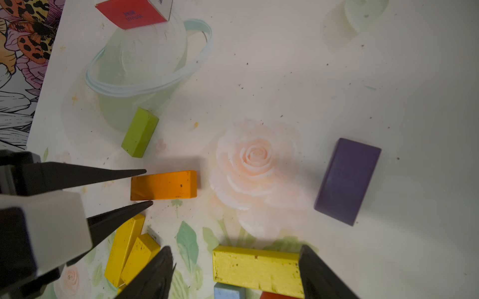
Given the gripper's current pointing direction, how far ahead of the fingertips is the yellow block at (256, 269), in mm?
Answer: ~34 mm
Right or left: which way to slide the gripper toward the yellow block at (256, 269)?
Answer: right
